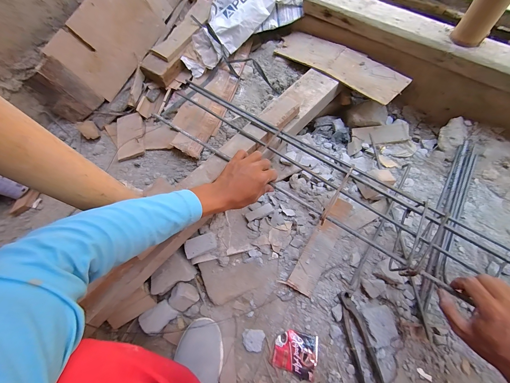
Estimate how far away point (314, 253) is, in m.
0.57
